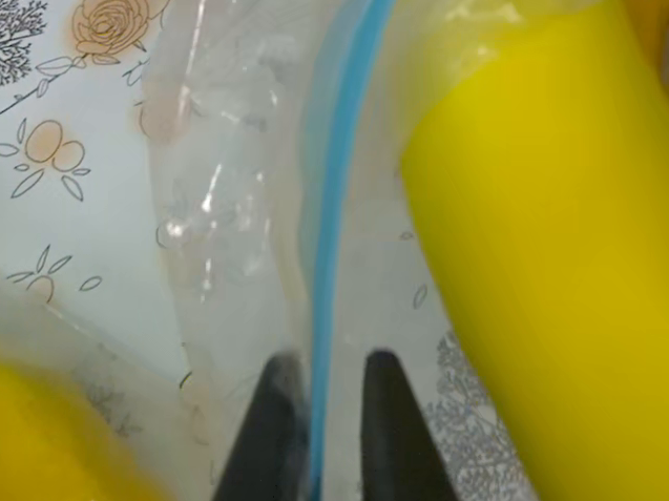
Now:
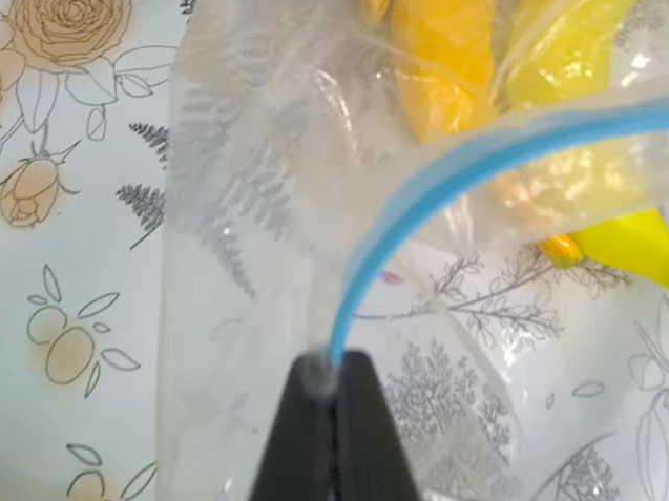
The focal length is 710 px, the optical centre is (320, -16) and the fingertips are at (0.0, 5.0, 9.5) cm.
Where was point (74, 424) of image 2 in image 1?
[189, 325]
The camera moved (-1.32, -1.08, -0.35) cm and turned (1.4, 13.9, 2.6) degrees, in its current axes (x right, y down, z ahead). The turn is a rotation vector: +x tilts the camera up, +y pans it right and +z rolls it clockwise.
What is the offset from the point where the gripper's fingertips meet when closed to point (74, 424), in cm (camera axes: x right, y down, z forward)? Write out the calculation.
Match in image 1: (189, 325)
Lens distortion: small
With the camera's turn undone = (189, 325) rotated by (-1.4, -13.9, -2.6) degrees = (14, 384)
Shift in x = 14 - 74 = -60 px
Pixels from centre = 14 - 320 = -306 px
Depth = (focal length * move right - pixels from centre * move ahead) / shift = (710 * (-1.32) - (-306) * (-0.35)) / (-60) = (-937.2 - 107.1) / (-60) = -1044.3 / (-60) = 17.4 cm
Right of the camera ~ -6.0 cm
Down from the camera ~ 10.2 cm
From the fingertips = (right, down, depth) - fingertips = (-6.0, 10.2, 17.4) - (0.0, 5.0, 9.5) = (-6.0, 5.2, 7.9) cm
Between the fingers? no
